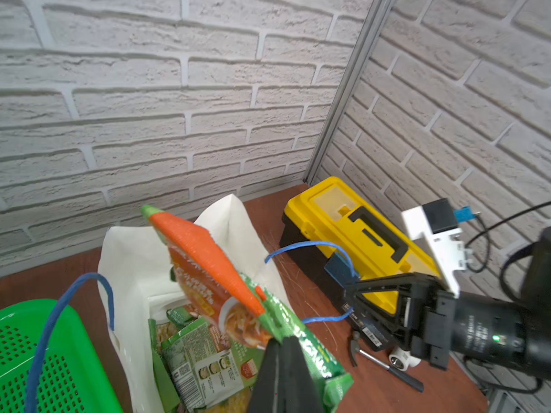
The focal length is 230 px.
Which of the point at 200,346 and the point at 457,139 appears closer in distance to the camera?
the point at 200,346

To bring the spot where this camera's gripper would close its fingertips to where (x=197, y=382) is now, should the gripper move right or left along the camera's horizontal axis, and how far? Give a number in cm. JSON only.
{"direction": "left", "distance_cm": 12.7}

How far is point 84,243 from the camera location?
52.9cm

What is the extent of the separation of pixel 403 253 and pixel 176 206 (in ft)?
1.803

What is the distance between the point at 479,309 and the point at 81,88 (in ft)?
1.894

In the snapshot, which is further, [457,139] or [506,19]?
[457,139]

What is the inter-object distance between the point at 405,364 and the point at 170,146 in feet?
2.166

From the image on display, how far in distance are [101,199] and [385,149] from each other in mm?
674

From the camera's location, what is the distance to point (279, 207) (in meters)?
0.717

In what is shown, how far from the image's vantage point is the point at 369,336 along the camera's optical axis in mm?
496

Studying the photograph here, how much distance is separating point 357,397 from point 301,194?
400 millimetres

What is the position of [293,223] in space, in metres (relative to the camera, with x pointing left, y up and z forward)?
(-0.043, -0.038, 0.539)

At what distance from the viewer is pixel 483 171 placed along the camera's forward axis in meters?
0.449

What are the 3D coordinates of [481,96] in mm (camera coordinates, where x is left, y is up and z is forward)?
(-392, 195, 427)

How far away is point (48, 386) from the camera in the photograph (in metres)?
0.358

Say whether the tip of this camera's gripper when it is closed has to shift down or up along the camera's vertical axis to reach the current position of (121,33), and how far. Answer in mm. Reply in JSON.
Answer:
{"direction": "up", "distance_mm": 283}

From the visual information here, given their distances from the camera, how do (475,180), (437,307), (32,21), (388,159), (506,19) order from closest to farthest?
(437,307)
(32,21)
(506,19)
(475,180)
(388,159)

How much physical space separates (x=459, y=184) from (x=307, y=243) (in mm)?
393

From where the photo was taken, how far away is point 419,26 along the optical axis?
0.483 m

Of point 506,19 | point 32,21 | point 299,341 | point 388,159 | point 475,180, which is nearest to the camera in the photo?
point 299,341

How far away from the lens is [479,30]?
0.409m

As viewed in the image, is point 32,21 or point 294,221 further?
point 294,221

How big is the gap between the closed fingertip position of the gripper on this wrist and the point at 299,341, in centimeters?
1.0

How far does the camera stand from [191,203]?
0.631m

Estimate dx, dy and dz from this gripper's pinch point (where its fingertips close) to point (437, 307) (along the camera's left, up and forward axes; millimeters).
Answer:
(-152, -39, 120)

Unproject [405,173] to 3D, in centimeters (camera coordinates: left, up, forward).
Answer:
(-33.3, 7.8, 57.8)

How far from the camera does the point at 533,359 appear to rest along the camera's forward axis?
0.193m
